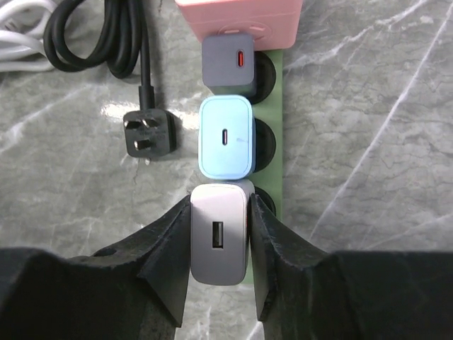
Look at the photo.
### Tell me how wide the white USB charger is.
around 2.6cm

### Tell me how far into the scene the dark grey adapter seen at <228, 65> sits, measured from the camera.
around 14.8cm

### Depth estimate for the pink cube adapter seen at <241, 15>, please.
around 13.3cm

### what is distance between the green power strip seen at <275, 171> and the dark grey adapter seen at <228, 65>
around 7.3cm

### Which sits further from the lens, the green power strip or the light blue adapter seen at <226, 138>?
the green power strip

